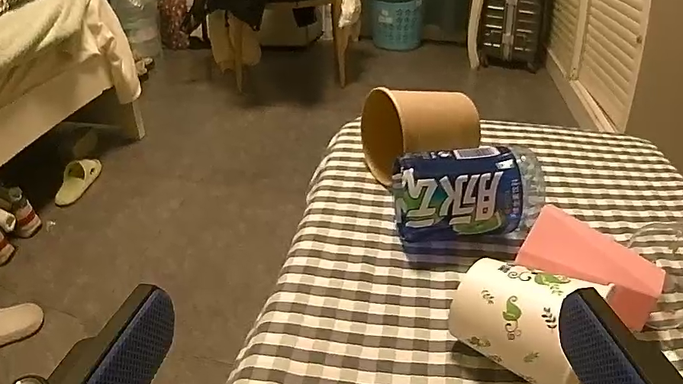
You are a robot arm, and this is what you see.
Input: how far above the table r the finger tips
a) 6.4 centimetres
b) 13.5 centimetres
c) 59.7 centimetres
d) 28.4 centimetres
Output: b
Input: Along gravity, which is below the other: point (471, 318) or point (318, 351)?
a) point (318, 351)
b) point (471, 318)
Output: a
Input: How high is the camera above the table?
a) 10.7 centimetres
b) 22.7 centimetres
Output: b
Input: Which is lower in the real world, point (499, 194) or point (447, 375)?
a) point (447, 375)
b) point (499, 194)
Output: a
